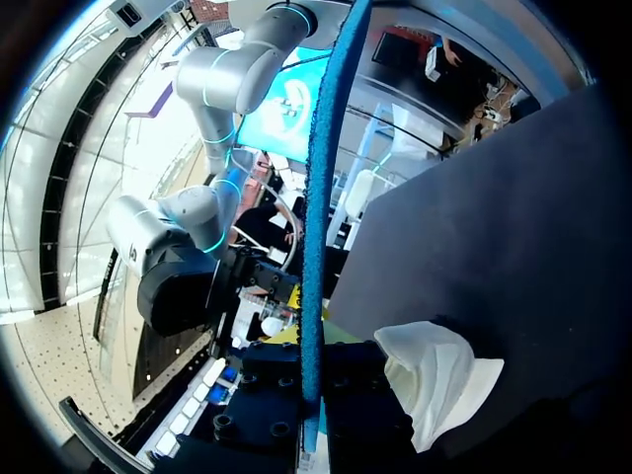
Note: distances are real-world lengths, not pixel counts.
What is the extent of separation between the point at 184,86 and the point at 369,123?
251.1 centimetres

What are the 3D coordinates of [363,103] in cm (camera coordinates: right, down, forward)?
(65.3, -182.6, 226.0)

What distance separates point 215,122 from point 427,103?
5.467 ft

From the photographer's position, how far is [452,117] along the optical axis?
4.110 ft

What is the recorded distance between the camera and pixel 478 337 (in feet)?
0.497

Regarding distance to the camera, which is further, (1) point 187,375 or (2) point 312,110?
(1) point 187,375

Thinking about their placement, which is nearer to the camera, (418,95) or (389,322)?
(389,322)

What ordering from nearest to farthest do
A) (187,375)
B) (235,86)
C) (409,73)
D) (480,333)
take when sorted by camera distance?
(480,333)
(235,86)
(409,73)
(187,375)

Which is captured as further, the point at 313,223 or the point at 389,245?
the point at 389,245

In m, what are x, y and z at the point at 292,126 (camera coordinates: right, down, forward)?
(-0.165, -0.882, 1.428)

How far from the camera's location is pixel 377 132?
8.255 feet

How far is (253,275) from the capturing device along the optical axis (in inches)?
7.18

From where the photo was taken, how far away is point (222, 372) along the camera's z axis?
5.407 metres

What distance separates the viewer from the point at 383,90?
4.195 ft

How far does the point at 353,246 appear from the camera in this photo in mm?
945

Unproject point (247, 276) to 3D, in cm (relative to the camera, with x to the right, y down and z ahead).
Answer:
(-6.1, 3.2, 18.4)

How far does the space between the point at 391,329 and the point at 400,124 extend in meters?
1.953

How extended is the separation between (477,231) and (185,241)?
0.372 meters

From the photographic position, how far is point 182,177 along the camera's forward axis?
15.257 ft

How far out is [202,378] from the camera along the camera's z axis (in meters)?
5.179

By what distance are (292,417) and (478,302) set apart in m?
0.229

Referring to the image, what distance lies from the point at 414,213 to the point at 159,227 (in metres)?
0.481

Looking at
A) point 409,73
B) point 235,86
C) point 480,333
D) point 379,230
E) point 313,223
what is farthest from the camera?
point 409,73
